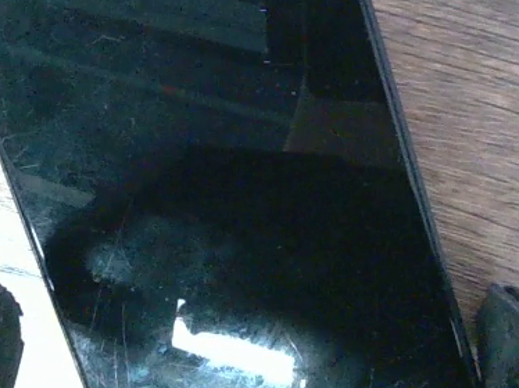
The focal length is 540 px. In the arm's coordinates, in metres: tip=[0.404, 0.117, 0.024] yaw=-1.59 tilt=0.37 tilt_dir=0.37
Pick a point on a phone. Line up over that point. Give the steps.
Phone: pixel (188, 92)
Where the gripper would land: (249, 311)
Offset right in the image: about -0.011 m
Offset up in the image: about 0.040 m
Image right, in the arm's axes = (cos(yaw), sin(yaw)) = (cos(-1.59), sin(-1.59)) = (-0.019, -1.000)
Image up, in the arm's axes = (-sin(yaw), cos(yaw)) = (1.000, -0.019)
Move = offset right * image right + offset up * image up = -0.011 * (-0.019, -1.000) + 0.040 * (1.000, -0.019) = (0.040, 0.010) m
Target = tip + move = (0.404, 0.117) + (0.040, 0.010) = (0.444, 0.127) m
Distance to move = sqrt(0.040^2 + 0.010^2) = 0.041 m
Already lined up (within 0.02 m)? 0.041 >= 0.02, so no
